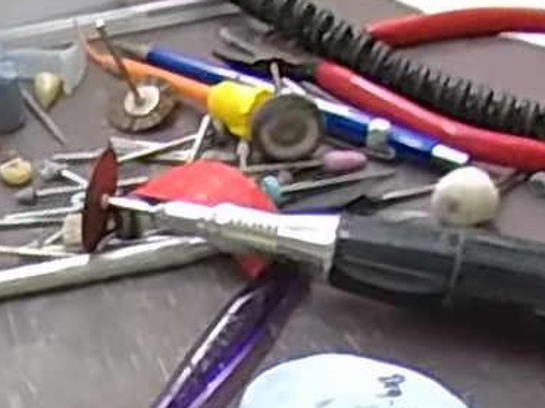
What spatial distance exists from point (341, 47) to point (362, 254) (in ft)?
0.37

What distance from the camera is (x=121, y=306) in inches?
12.43

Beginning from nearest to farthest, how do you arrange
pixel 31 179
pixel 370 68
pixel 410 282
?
1. pixel 410 282
2. pixel 31 179
3. pixel 370 68

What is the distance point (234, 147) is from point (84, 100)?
60 mm

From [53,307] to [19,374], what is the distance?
27 millimetres

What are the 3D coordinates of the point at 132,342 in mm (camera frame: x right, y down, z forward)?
(-39, 39, 305)

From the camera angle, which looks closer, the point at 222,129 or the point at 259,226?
the point at 259,226

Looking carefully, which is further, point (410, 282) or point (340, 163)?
point (340, 163)

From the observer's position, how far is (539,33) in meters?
0.43

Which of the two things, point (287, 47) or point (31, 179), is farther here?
point (287, 47)

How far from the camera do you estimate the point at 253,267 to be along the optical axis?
0.33 metres

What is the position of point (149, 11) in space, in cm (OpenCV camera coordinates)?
(-4.7, -7.4, 42.0)

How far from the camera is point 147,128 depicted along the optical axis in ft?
1.23

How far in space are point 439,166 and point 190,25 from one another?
11.8 centimetres

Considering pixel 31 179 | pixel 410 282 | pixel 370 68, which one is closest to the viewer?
pixel 410 282

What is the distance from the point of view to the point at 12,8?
1.412 feet

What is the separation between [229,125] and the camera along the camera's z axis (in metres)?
0.37

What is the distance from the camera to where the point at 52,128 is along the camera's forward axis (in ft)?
1.23

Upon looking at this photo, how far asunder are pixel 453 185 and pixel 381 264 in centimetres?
5.2

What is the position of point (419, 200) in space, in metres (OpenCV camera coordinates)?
(0.045, -0.001, 0.349)

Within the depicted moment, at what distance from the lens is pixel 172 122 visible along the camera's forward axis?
0.38 metres

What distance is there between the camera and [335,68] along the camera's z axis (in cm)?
39.1

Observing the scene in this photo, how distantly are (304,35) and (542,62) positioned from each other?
87mm
